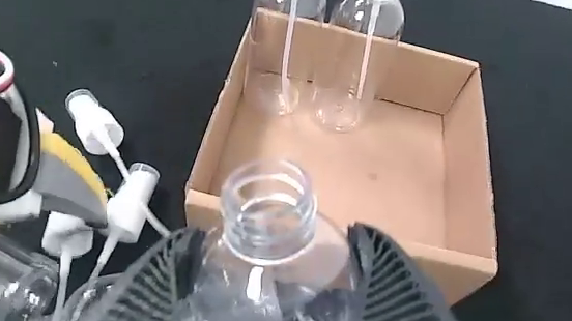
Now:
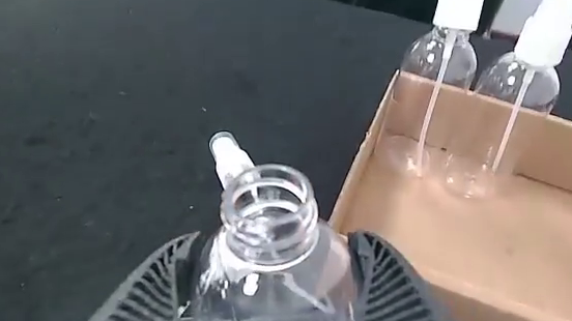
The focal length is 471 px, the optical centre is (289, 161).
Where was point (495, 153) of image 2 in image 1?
[358, 81]
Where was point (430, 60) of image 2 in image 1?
[280, 0]
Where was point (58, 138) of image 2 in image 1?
out of view
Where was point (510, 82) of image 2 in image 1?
[358, 17]
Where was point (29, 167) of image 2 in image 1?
out of view
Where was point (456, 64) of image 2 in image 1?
[306, 1]
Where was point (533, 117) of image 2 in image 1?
[385, 45]
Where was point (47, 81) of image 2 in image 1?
out of view
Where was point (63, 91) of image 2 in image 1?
out of view
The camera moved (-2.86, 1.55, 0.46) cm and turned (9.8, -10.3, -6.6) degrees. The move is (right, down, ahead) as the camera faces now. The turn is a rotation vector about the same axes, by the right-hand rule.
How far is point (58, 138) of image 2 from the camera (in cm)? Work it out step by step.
In image 1: out of view, so can't triangulate
Depth by eye ~ 30.0 cm
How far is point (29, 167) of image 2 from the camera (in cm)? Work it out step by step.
In image 1: out of view, so can't triangulate
Depth by eye ~ 28.5 cm
